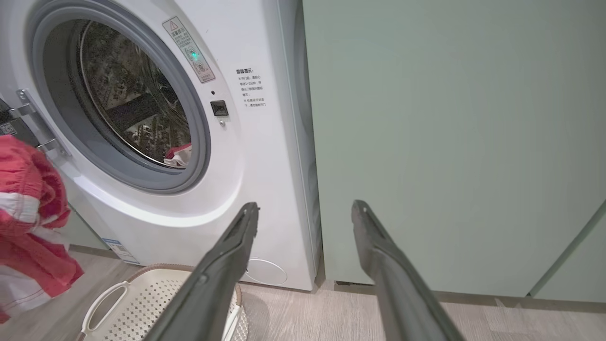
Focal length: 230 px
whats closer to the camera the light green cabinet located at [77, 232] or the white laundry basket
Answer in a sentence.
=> The closer one is the white laundry basket.
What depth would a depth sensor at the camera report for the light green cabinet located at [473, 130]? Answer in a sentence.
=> Its depth is about 0.276 m.
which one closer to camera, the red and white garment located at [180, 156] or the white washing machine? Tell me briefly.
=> the red and white garment
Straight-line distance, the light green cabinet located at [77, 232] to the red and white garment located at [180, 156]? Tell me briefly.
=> About 0.440 m, straight-line.
